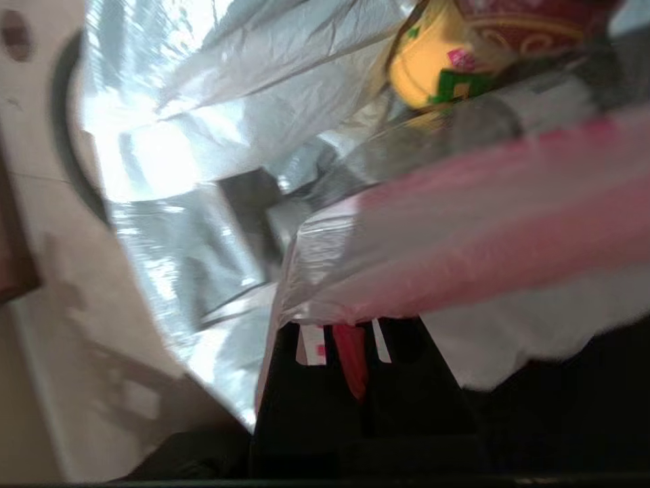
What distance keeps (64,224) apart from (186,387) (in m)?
0.303

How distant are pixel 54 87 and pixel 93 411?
1.894 feet

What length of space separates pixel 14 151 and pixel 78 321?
28.2cm

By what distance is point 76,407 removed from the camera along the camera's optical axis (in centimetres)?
80.1

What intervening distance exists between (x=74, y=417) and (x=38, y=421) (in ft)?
0.246

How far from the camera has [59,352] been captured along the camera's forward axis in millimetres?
752

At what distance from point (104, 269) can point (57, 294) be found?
5.47 inches

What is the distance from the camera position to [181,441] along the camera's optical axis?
1.662ft

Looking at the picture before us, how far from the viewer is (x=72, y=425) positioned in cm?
83.2

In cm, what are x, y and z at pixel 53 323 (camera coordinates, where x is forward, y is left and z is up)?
(72.6, 47.2, -13.8)

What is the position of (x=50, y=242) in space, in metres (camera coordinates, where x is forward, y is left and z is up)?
(0.647, 0.425, 0.001)

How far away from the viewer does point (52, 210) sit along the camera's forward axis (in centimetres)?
61.5

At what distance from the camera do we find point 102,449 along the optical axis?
822mm

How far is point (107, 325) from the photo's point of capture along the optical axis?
0.670m

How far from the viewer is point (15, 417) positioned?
77.4 cm

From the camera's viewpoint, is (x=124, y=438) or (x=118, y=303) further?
(x=124, y=438)

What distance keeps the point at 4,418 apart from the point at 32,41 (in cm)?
65.8

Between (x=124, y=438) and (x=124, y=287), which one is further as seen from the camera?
(x=124, y=438)

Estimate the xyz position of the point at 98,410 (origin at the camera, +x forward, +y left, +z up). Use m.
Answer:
(0.772, 0.418, -0.306)

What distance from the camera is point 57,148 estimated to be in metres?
0.548
